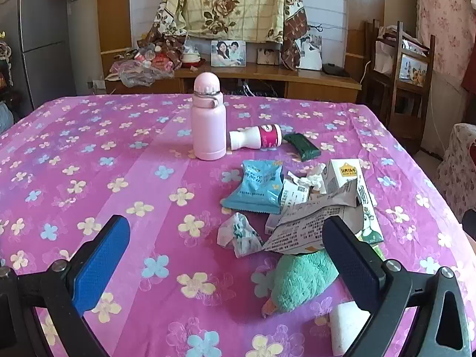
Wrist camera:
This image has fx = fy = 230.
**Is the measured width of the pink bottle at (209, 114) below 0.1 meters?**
Yes

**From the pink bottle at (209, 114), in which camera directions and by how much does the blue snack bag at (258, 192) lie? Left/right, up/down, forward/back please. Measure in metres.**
0.076 meters to the right / 0.127 meters down / 0.085 meters back

